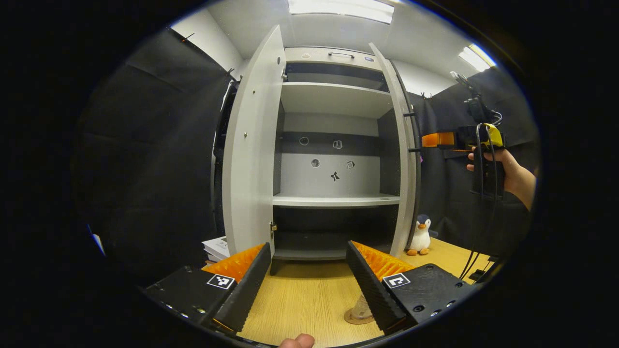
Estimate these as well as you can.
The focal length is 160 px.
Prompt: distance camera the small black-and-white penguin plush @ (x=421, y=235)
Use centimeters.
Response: 52.7 centimeters

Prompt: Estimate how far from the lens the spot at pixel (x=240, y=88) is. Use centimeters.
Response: 18.1 centimeters

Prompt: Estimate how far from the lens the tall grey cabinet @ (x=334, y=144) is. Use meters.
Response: 0.695 meters

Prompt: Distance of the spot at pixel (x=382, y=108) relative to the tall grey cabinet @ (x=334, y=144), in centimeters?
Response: 30.1 centimeters

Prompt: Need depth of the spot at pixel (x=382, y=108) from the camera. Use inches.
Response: 22.0 inches

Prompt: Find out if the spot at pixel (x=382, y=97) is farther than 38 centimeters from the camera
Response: yes

